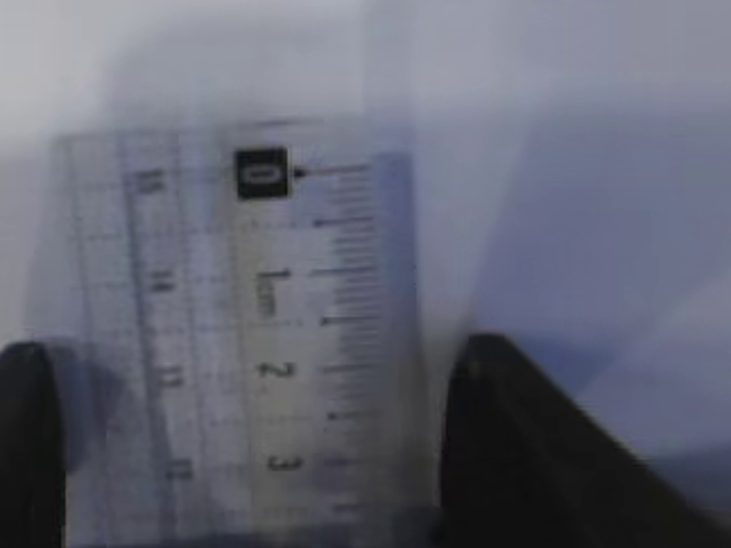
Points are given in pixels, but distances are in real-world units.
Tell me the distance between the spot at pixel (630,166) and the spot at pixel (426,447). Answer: Approximately 3.7 cm
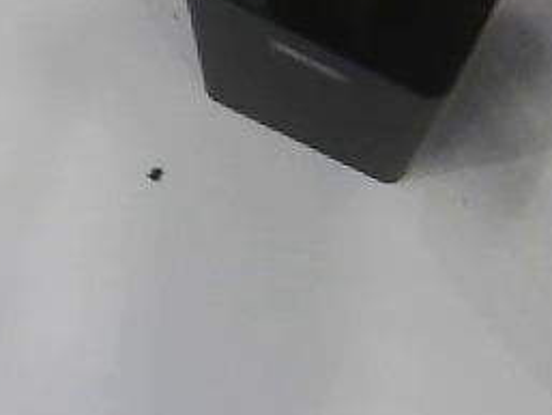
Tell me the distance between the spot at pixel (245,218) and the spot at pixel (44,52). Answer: Approximately 8.9 cm
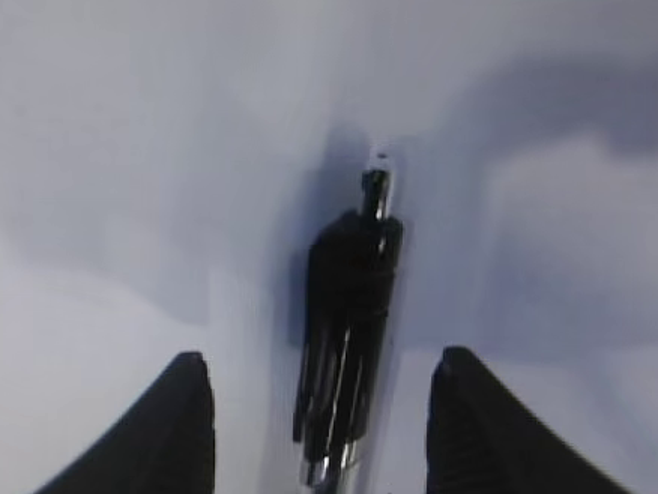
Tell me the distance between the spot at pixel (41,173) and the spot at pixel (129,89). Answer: Approximately 2.3 cm
